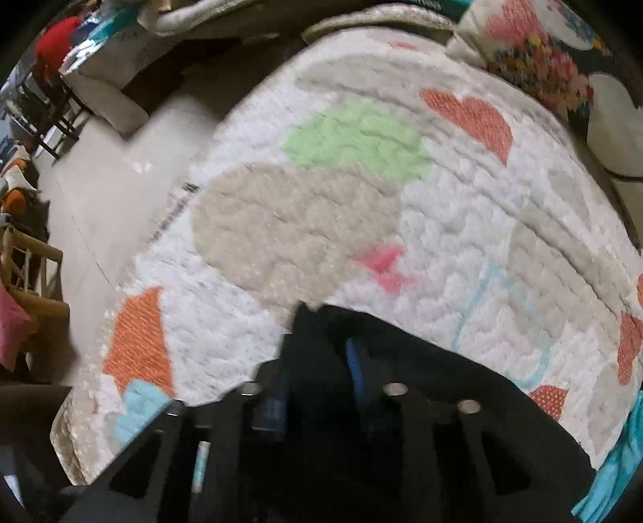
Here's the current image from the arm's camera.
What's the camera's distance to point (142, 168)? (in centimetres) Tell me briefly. Approximately 59.3 centimeters.
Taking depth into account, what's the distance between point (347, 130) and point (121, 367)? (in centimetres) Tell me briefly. About 24.5 centimeters apart.
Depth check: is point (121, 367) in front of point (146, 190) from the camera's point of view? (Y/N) Y
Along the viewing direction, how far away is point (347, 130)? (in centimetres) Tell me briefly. Its depth is about 15.2 centimeters.
